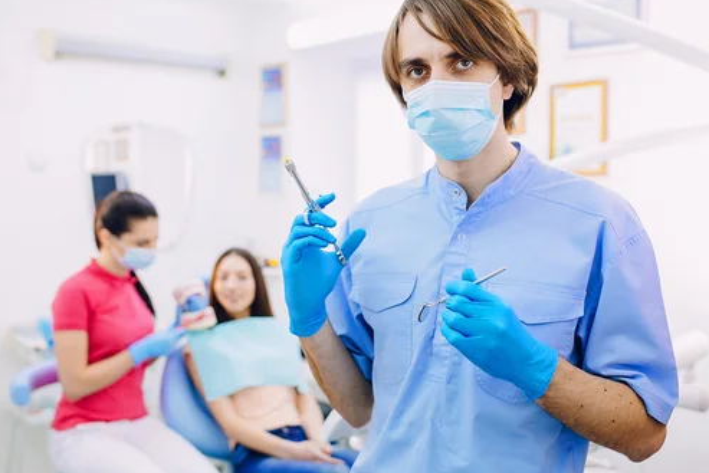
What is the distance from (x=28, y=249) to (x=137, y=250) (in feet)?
3.79

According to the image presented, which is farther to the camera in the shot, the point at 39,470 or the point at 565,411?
the point at 39,470

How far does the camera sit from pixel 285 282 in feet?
3.78

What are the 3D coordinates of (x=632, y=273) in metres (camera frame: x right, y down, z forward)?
(0.38, 0.05, 1.00)

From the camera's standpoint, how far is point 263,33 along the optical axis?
3.95m

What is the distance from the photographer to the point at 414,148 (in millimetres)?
3596

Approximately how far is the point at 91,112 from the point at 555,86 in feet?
7.12

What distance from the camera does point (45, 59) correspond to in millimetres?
3376

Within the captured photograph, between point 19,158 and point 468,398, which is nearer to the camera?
point 468,398

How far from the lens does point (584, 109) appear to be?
2508mm

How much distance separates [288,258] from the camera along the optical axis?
45.2 inches

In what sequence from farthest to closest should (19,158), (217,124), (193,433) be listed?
(217,124) → (19,158) → (193,433)

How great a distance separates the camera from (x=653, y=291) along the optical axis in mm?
1017

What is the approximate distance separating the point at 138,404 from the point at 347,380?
1482 mm

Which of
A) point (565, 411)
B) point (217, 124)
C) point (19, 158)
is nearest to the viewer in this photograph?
point (565, 411)

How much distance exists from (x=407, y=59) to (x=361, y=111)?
2922 mm

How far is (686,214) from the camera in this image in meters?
2.27

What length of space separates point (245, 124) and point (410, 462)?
10.5 ft

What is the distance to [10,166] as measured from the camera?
10.9 ft

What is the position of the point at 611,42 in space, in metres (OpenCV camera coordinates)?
(0.85, -0.64, 2.42)

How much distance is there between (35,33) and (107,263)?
56.5 inches

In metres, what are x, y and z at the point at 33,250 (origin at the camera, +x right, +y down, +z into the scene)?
(-1.43, 0.06, 3.38)

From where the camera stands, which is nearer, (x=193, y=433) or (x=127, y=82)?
(x=193, y=433)
